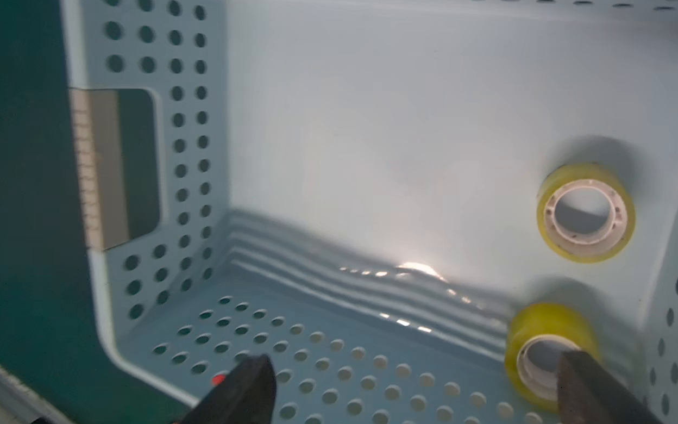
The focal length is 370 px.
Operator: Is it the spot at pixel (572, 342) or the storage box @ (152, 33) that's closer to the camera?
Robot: the spot at pixel (572, 342)
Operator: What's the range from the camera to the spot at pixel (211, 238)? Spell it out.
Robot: twenty-seven centimetres
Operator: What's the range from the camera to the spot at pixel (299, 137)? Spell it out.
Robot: twenty-four centimetres
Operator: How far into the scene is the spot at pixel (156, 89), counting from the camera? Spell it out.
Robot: twenty-two centimetres
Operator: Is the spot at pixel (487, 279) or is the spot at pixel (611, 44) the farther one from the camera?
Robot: the spot at pixel (487, 279)
